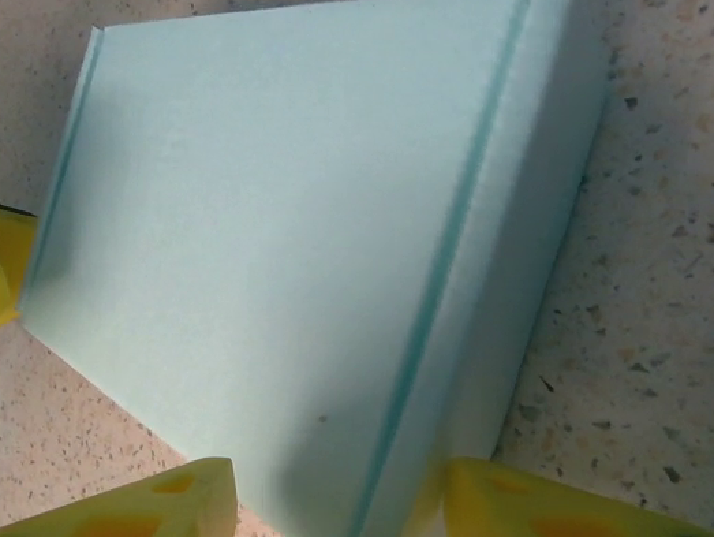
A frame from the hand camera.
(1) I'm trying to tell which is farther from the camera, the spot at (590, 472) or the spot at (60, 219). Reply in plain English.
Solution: Of the pair the spot at (590, 472) and the spot at (60, 219), the one farther out is the spot at (60, 219).
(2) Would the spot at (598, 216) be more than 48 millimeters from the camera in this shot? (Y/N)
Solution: Y
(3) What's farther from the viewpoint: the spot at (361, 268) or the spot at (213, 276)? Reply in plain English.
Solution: As for the spot at (361, 268) and the spot at (213, 276), the farther away is the spot at (213, 276).
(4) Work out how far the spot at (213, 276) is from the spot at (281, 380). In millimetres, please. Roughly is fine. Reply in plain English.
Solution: In the real scene, the spot at (213, 276) and the spot at (281, 380) are separated by 31 millimeters, point to point.
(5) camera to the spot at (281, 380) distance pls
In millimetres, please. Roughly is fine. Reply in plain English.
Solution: Seen from the camera, the spot at (281, 380) lies at a depth of 102 millimeters.
